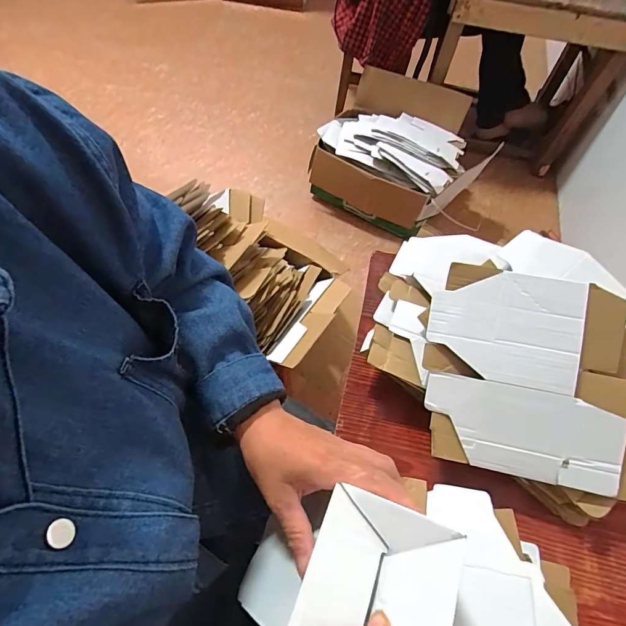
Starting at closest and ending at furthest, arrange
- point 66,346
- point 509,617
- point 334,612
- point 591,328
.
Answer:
point 66,346 < point 334,612 < point 509,617 < point 591,328

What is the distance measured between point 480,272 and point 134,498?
36.0 centimetres

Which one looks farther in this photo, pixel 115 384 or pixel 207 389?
pixel 207 389

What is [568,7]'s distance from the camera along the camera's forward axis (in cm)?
105.5

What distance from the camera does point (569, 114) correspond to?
4.406ft

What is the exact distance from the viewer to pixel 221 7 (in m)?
1.906

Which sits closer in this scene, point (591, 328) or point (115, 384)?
point (115, 384)

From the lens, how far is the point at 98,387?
24.8 cm

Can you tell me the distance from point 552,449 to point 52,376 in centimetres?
41.7

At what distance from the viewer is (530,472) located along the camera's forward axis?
0.384 meters

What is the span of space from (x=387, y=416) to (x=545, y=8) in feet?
4.244

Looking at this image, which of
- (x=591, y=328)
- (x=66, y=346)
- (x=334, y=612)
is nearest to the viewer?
(x=66, y=346)

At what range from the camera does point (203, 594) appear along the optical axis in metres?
0.371

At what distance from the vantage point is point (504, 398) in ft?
1.251

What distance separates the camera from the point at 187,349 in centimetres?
35.5

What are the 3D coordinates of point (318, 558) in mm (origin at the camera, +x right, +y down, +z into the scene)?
(4, 164, 268)

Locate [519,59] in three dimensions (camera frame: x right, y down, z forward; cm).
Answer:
(72.2, -88.5, 133.1)

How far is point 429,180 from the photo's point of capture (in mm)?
1184

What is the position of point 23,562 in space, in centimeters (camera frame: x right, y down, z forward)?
(-14.1, 12.1, 19.8)

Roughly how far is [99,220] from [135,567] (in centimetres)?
20.7

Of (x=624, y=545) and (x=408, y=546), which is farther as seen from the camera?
(x=624, y=545)

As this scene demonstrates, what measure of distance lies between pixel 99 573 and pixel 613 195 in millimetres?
1986

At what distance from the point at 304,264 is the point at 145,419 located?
2.035 ft
